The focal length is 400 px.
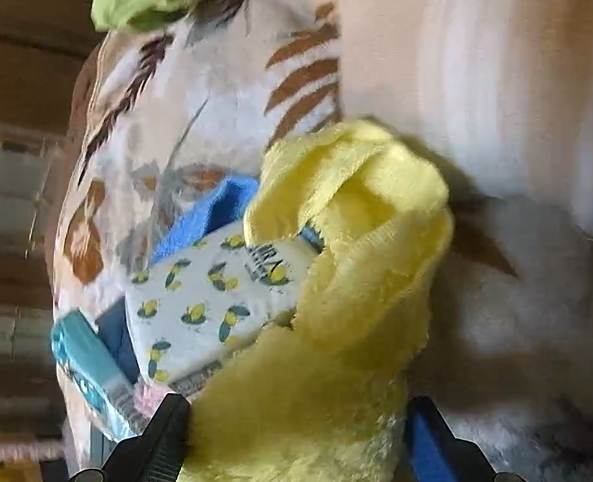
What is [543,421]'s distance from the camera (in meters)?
0.09

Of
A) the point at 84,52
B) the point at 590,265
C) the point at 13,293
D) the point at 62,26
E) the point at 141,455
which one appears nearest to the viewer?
the point at 141,455

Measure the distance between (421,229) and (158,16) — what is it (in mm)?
255

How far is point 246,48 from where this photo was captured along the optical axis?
223mm

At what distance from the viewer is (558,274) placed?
0.343 feet

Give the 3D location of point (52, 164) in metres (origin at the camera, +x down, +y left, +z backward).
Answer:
(-0.239, 0.673, -0.955)

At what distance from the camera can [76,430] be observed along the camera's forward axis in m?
0.37

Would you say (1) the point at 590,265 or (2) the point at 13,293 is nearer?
(1) the point at 590,265

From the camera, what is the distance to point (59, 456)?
6.716 ft

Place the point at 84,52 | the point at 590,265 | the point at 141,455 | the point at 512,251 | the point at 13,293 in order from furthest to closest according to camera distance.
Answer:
the point at 13,293
the point at 84,52
the point at 512,251
the point at 590,265
the point at 141,455

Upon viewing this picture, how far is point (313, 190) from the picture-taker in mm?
120

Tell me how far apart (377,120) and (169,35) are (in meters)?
0.30

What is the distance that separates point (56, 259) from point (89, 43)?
58.0cm

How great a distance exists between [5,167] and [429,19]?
1155 millimetres

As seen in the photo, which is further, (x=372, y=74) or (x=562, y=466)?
(x=372, y=74)

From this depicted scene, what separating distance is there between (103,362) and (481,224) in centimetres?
16.6

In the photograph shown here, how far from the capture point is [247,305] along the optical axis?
0.12 meters

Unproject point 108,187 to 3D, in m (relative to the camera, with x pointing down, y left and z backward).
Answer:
(-0.055, 0.177, -0.347)

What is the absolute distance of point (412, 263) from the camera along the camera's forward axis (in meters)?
0.10

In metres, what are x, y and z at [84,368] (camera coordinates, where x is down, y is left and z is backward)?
(0.056, 0.099, -0.159)

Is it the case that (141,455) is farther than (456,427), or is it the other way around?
(456,427)

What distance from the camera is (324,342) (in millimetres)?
101
